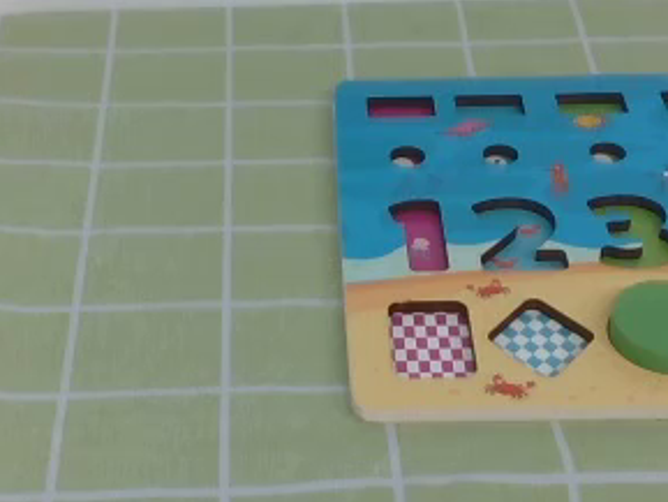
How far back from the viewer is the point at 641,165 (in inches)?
19.98

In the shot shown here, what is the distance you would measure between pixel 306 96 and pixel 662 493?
0.235 m

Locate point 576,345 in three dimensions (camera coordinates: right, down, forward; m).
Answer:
(0.074, 0.029, 0.429)

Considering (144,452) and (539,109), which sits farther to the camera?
(539,109)

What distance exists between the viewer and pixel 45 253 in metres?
0.468

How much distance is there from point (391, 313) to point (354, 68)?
0.526 feet

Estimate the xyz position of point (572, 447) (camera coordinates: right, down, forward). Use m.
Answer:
(0.067, 0.056, 0.396)

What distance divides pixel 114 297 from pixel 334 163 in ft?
0.351

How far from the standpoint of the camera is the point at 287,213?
488mm

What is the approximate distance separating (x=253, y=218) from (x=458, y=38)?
153 mm

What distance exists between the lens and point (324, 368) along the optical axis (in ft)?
1.387

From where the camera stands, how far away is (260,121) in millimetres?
537

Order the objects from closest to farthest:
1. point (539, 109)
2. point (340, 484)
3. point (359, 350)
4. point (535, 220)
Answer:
point (340, 484) → point (359, 350) → point (535, 220) → point (539, 109)

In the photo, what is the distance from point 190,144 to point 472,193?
10.8 centimetres

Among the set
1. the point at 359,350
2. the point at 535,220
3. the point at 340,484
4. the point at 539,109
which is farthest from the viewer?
the point at 539,109

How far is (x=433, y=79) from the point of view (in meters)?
0.558

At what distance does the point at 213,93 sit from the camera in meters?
0.554

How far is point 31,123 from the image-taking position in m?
0.534

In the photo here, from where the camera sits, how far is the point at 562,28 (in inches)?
23.49

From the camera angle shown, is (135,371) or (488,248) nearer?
(135,371)

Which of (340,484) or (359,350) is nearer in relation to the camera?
(340,484)

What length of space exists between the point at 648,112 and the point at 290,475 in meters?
0.231

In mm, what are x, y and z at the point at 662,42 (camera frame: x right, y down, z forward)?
(135, -86, 588)
